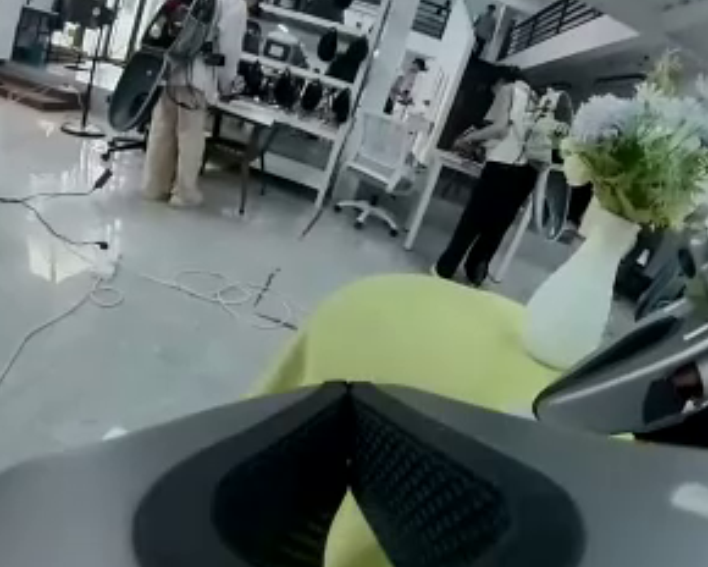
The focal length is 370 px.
How far does the camera sit from the spot at pixel (472, 265)? Answer: 7.9 feet
What is the distance between the spot at pixel (218, 389) and the spot at pixel (269, 42), measured point to point? Answer: 8.6 feet
What is the depth value of the spot at pixel (218, 389)? Answer: 3.5 feet
Distance from camera: which is greater, the spot at pixel (269, 42) or the spot at pixel (589, 394)? Answer: the spot at pixel (269, 42)
Which is farther from the spot the photo was taken from, the spot at pixel (672, 274) or the spot at pixel (377, 91)? Answer: the spot at pixel (377, 91)
What distance separates the spot at pixel (267, 184) from the camera? Answer: 9.6 feet
